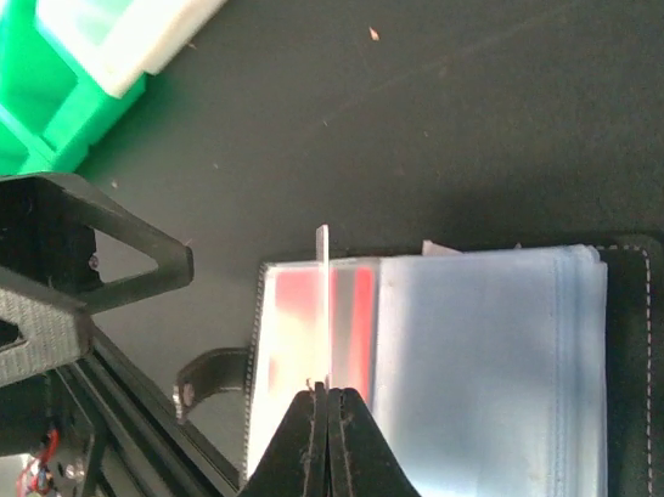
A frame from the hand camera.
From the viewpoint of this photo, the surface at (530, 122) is 14.5 centimeters away.
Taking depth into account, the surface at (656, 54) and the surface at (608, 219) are 4.4 centimeters apart.
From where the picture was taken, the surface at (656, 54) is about 12.4 centimeters away.
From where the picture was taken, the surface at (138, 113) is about 36.7 centimeters away.
